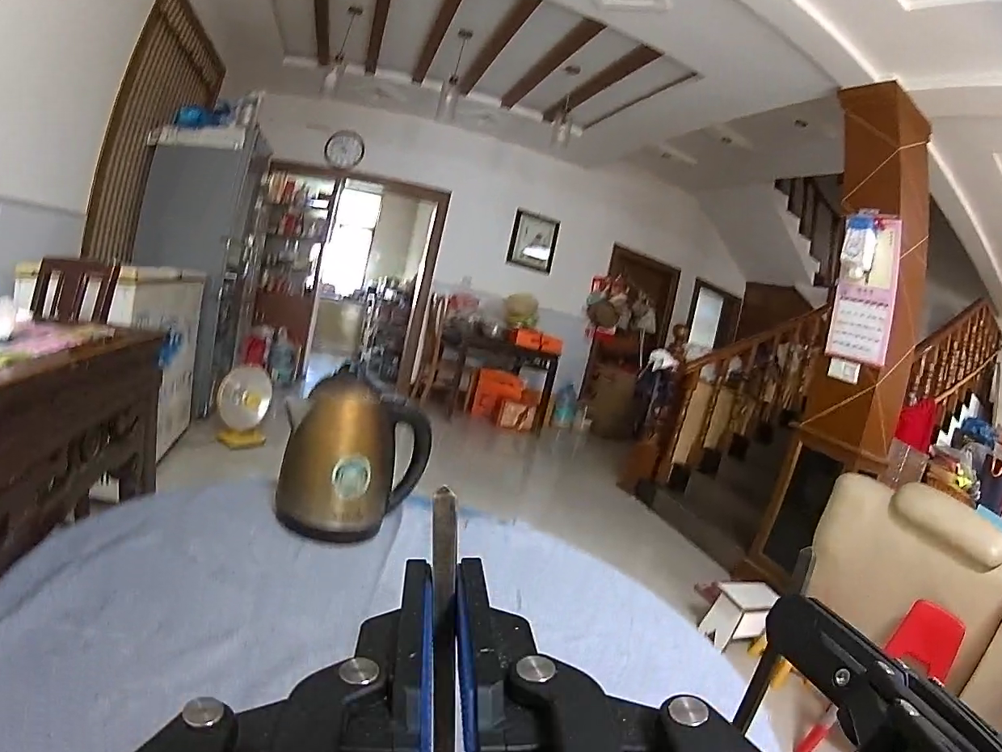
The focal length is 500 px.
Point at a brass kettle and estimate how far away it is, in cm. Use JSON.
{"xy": [334, 491], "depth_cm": 62.5}
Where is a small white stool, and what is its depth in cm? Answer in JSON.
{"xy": [738, 615], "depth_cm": 148.6}
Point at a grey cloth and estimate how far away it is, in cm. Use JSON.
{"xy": [163, 600], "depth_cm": 44.1}
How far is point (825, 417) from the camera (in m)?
1.72
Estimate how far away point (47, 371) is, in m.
0.44
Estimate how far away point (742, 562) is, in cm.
210.7
